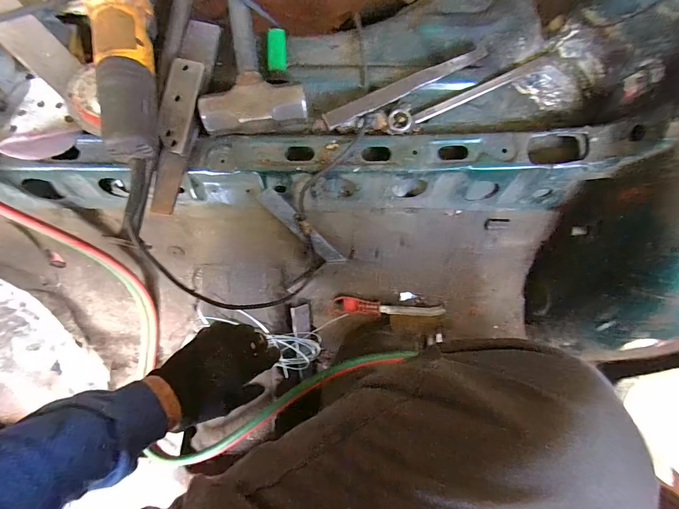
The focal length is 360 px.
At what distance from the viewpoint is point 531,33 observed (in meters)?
0.502

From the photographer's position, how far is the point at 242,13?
46.5 cm

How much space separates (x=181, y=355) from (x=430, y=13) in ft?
1.865

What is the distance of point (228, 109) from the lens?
43.8 cm

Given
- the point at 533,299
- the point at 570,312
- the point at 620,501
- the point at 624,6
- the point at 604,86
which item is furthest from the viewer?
the point at 533,299

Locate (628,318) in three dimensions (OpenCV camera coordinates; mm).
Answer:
(402, 89, 508)

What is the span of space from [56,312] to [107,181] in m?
0.339

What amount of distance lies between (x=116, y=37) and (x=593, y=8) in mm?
555

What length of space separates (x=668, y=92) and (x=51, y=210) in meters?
0.809

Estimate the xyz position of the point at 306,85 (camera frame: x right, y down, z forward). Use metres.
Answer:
(-0.044, -0.224, 0.482)

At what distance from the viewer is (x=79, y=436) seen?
326mm

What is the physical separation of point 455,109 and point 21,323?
77.1 cm

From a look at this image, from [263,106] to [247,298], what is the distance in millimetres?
322

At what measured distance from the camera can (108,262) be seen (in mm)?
621

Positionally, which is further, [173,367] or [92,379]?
[92,379]

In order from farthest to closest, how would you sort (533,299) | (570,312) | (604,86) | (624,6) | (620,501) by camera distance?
(533,299)
(570,312)
(604,86)
(624,6)
(620,501)

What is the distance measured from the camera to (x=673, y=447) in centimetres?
112.4

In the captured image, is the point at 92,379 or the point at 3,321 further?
the point at 92,379

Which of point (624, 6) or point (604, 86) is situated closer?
point (624, 6)

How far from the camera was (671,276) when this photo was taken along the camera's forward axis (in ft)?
1.417

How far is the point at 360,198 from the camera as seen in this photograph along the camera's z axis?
1.781ft

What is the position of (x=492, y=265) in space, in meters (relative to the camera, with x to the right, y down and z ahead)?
(0.269, 0.020, 0.641)

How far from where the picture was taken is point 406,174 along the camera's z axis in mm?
482
